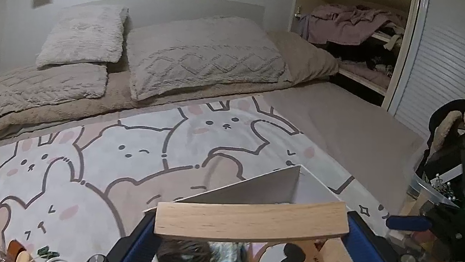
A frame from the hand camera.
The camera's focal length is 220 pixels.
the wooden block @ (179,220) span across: 1.8 cm.
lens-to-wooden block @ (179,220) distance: 10.2 cm.
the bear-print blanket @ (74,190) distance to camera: 35.9 cm.
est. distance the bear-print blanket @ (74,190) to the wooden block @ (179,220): 43.3 cm.
